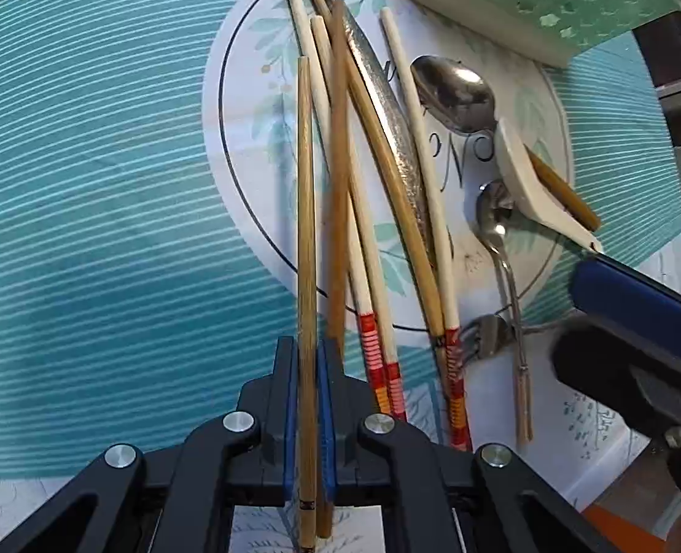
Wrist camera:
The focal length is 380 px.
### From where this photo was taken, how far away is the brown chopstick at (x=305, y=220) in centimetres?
13.7 centimetres.

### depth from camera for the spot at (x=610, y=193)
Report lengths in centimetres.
22.0 centimetres.

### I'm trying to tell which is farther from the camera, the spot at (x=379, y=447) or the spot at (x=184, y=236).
The spot at (x=184, y=236).

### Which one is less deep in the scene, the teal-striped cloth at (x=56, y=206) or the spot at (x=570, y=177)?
The teal-striped cloth at (x=56, y=206).

